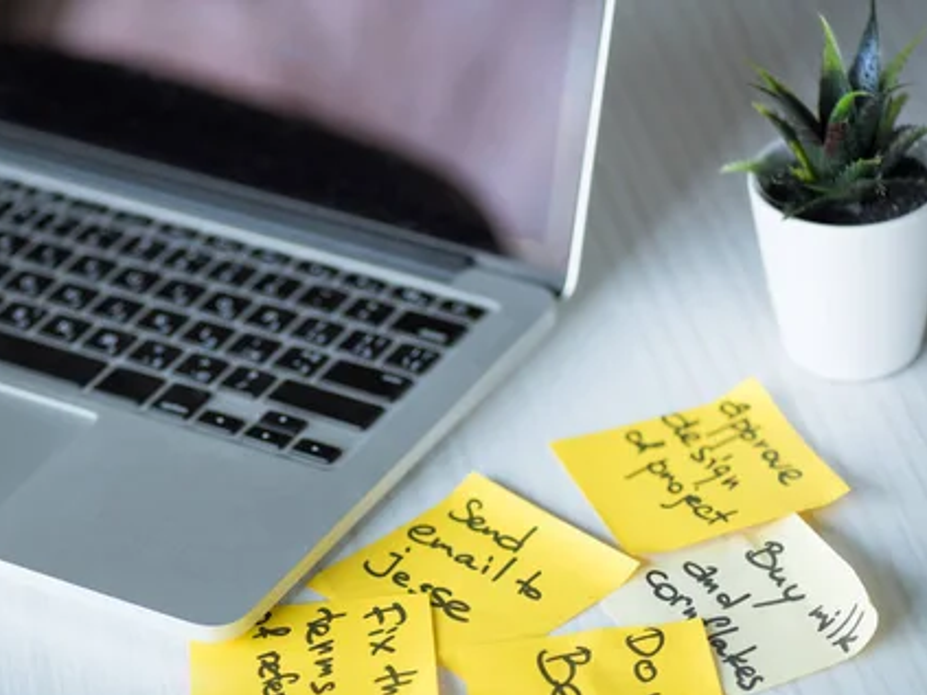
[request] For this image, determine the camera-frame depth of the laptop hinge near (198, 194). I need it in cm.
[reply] 100.2
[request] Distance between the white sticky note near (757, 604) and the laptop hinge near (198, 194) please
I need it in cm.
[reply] 27.9
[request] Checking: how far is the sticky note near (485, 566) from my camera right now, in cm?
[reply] 87.3
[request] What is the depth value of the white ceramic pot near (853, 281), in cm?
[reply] 89.3
